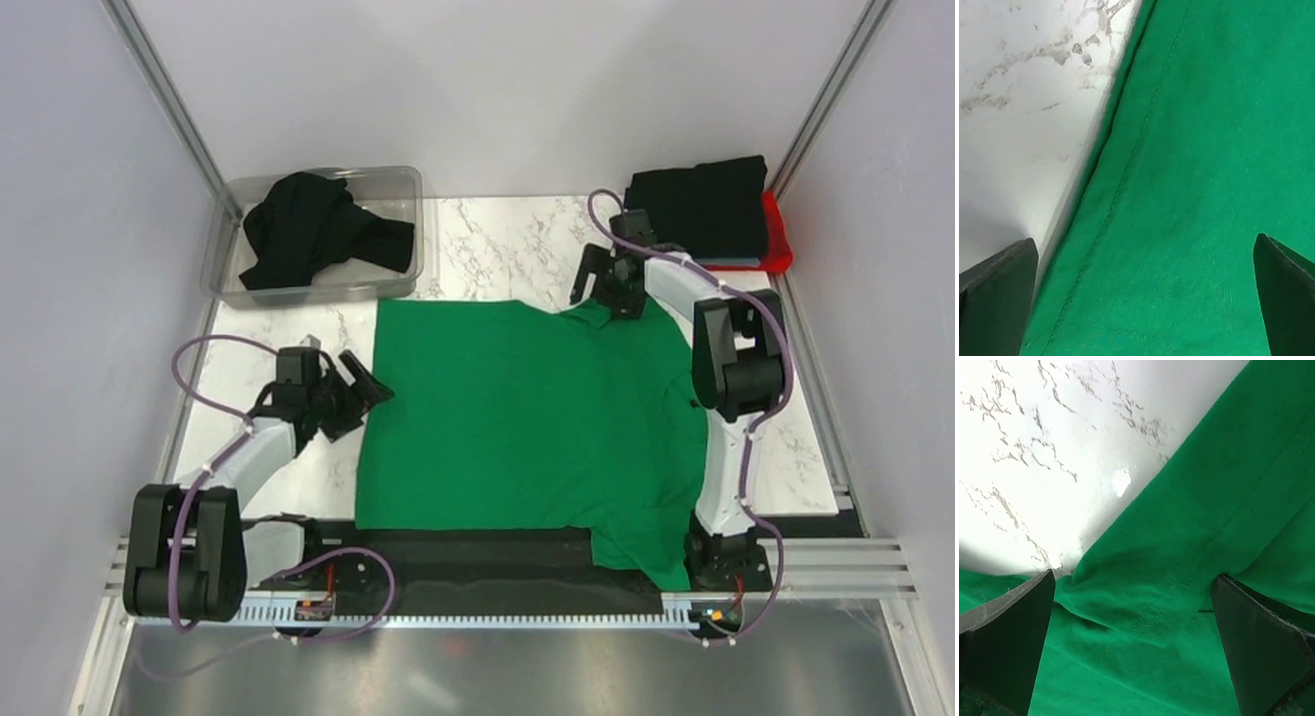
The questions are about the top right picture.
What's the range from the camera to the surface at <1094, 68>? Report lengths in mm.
From where the picture was taken, the surface at <1094, 68> is about 143 mm away.
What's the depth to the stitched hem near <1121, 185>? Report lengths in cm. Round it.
From the viewpoint of this photo, the stitched hem near <1121, 185> is 16 cm away.
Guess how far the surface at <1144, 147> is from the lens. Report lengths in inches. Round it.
The range from the camera to the surface at <1144, 147> is 6 in.
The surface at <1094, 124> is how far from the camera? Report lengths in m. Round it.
The distance from the camera to the surface at <1094, 124> is 0.15 m.
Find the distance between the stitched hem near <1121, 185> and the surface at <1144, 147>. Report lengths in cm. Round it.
distance from the stitched hem near <1121, 185> to the surface at <1144, 147> is roughly 2 cm
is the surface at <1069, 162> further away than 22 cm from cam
no
